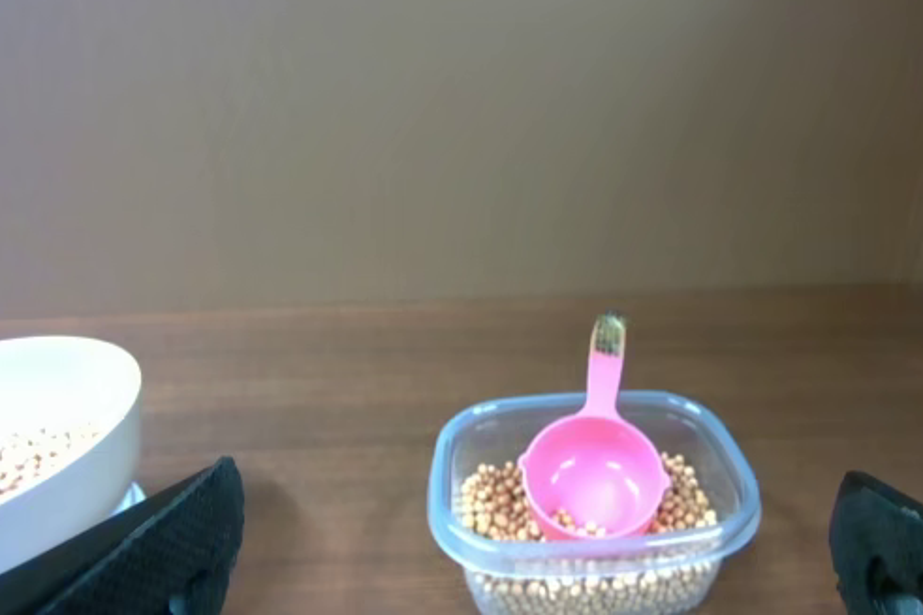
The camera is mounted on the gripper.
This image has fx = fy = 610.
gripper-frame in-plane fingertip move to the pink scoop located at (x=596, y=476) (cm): right 3.2 / down 17.7
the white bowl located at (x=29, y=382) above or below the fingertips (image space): above
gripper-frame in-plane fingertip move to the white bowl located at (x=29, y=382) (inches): left 12.1 / down 5.4
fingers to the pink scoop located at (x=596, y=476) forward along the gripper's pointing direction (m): 0.197
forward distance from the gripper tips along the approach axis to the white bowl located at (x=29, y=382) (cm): 22.8
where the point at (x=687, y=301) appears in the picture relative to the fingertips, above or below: above
